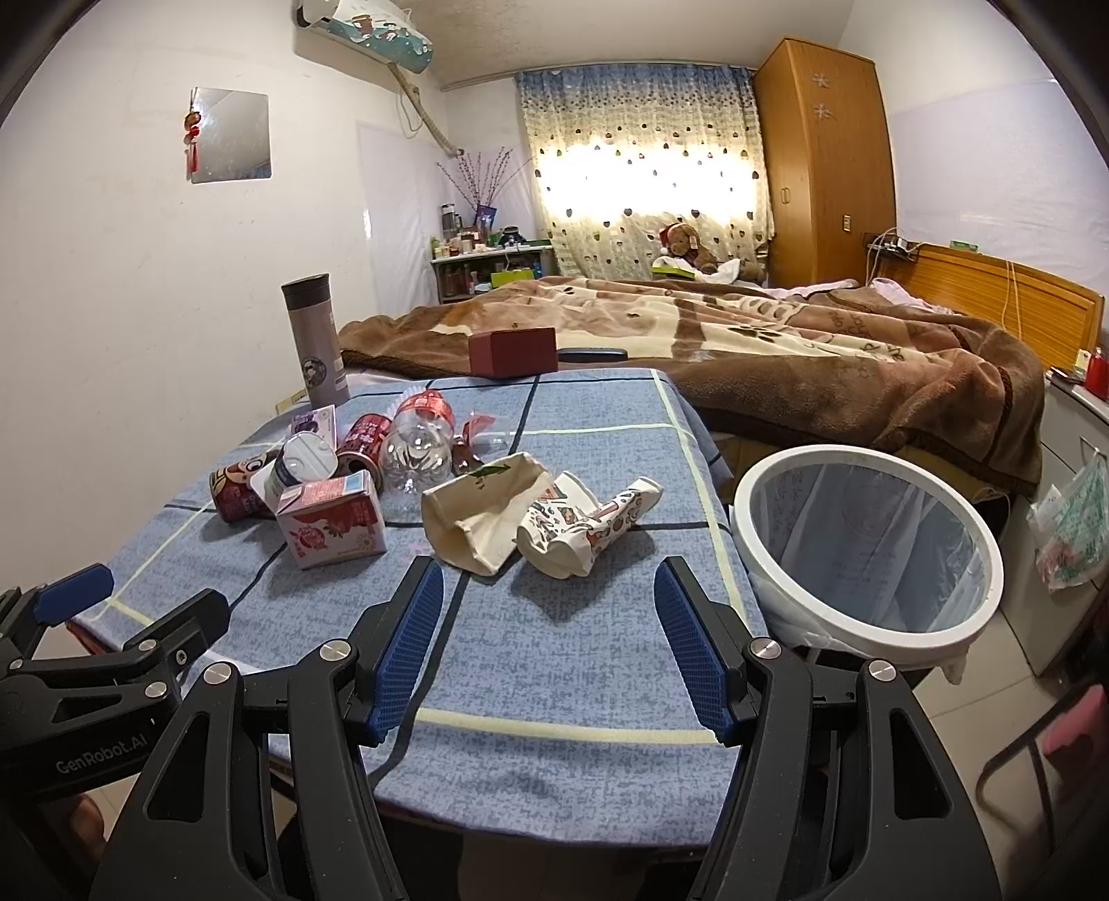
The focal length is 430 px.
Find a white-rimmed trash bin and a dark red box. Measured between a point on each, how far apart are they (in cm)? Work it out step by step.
White-rimmed trash bin: pixel (864, 558), depth: about 32.5 cm
Dark red box: pixel (513, 351), depth: about 56.9 cm
Offset across the image: about 43.1 cm
Depth offset = 56.9 - 32.5 = 24.4 cm
Total distance = sqrt(offset across the image^2 + depth offset^2) = sqrt(43.1^2 + 24.4^2) = 49.5 cm
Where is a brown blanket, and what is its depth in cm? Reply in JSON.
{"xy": [845, 367], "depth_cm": 65.0}
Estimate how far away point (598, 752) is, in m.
0.15
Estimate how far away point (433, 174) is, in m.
2.22
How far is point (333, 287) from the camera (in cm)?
155.3
